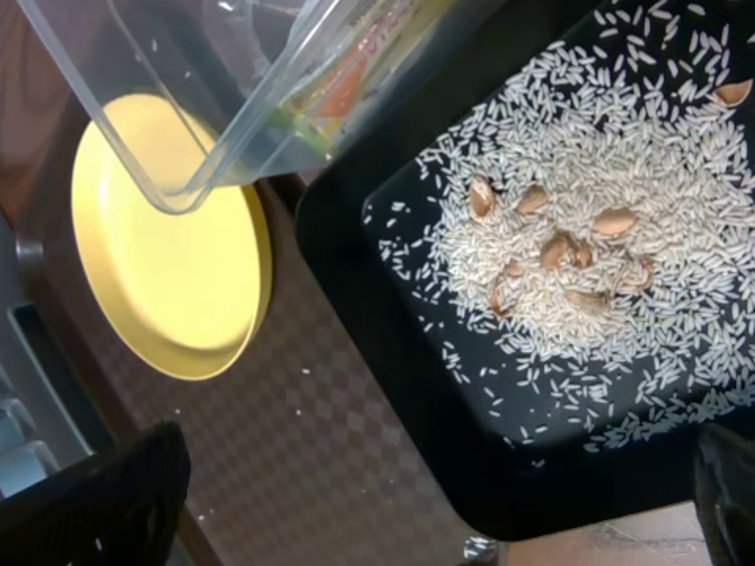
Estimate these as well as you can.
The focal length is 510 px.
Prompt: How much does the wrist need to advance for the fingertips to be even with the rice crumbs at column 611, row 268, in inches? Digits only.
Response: 4.9

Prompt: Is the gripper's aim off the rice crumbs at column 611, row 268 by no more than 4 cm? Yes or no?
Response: No

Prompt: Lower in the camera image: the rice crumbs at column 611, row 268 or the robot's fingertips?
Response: The robot's fingertips

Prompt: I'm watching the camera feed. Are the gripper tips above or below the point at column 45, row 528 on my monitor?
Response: Above

